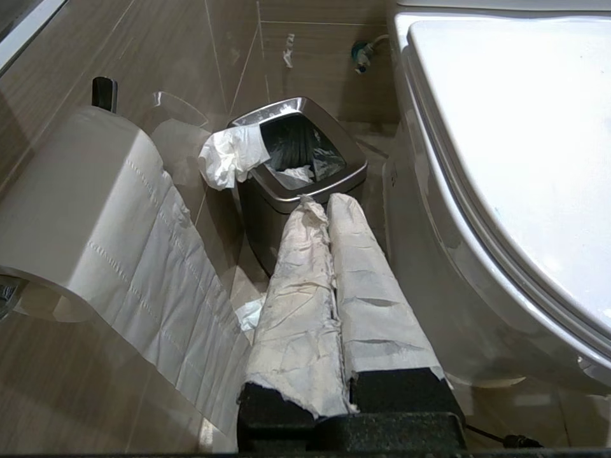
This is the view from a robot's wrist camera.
[request] i need the depth for the surface at <606, 240>
A: 16.2 centimetres
B: 37.6 centimetres
C: 24.6 centimetres
[reply] B
[request] Need to know how much deeper the surface at <242, 144> is than the surface at <437, 226>.
A: 17.1 centimetres
B: 30.1 centimetres
[reply] A
[request] Tell me the distance from the viewpoint to the steel bin @ <300, 163>.
A: 171.0 centimetres
B: 351.3 centimetres
C: 83.3 centimetres
[reply] C
[request] Given 51 centimetres, is the surface at <86, 86> nearer the camera than that?
A: Yes
B: No
[reply] A
[request] How far is the steel bin @ <300, 163> to the surface at <437, 226>?
A: 41.1 centimetres
B: 27.5 centimetres
[reply] A
